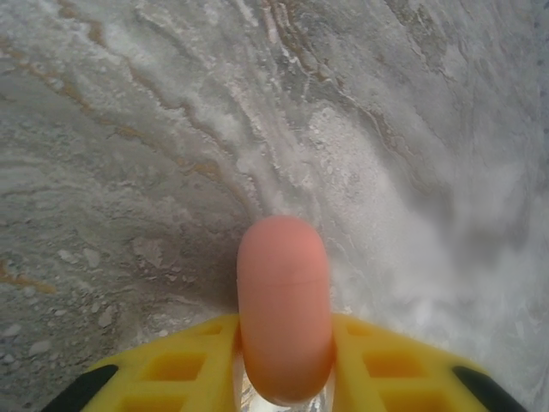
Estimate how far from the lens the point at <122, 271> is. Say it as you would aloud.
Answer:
Ten centimetres.
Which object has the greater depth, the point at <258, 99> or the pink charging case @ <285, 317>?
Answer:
The point at <258, 99>.
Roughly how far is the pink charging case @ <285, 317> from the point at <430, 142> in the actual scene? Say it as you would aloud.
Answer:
Twenty-one centimetres.
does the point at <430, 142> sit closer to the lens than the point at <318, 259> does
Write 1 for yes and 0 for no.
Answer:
0
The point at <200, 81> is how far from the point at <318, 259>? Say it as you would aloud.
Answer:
Eight centimetres.
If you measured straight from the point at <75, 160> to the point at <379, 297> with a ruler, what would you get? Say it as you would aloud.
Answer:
Sixteen centimetres.
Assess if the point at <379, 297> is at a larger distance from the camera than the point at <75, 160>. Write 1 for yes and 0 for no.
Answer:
1
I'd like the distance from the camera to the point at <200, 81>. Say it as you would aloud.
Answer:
Twelve centimetres.
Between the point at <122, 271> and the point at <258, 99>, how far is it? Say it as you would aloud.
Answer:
Eight centimetres.
